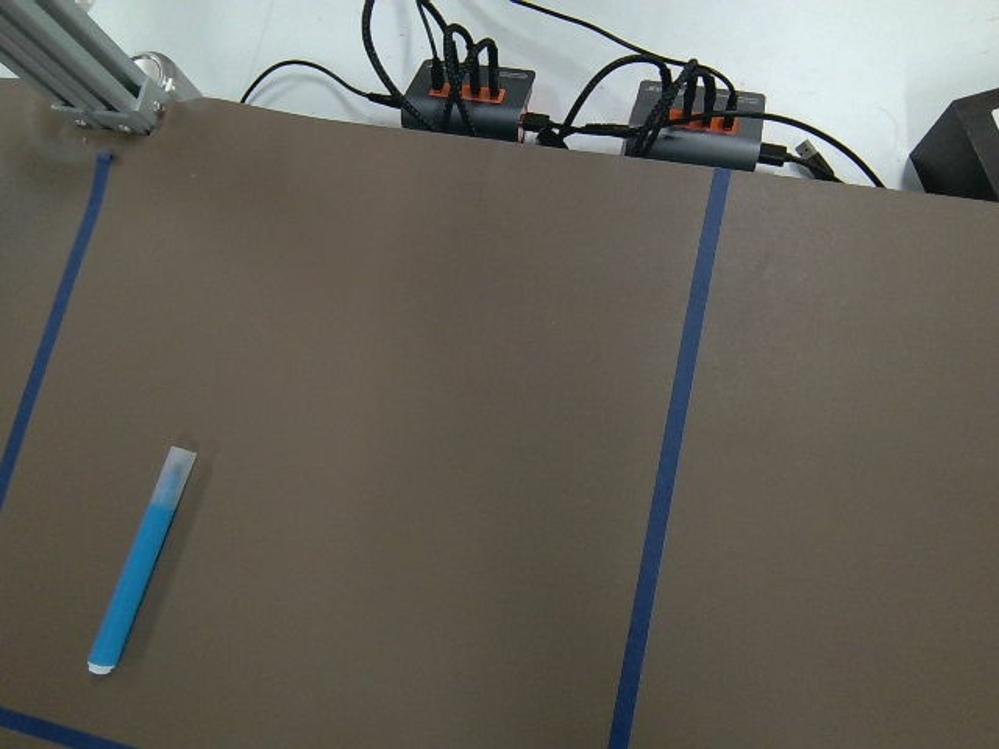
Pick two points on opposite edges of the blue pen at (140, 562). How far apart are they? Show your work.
Real span ≈ 13.2 cm
Opposite edges: (98, 673), (184, 450)
Span in the image = √((184 - 98)² + (673 - 450)²) = 239 px
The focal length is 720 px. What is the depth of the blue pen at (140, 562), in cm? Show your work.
Depth = focal length · real span / span in the image = 720 · 13.2 / 239 = 39.8 cm
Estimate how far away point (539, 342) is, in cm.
42.7
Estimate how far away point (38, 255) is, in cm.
48.4
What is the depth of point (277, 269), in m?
0.459
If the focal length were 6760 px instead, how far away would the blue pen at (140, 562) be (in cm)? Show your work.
Depth = focal length · real span / span in the image = 6760 · 13.2 / 239 = 373.4 cm
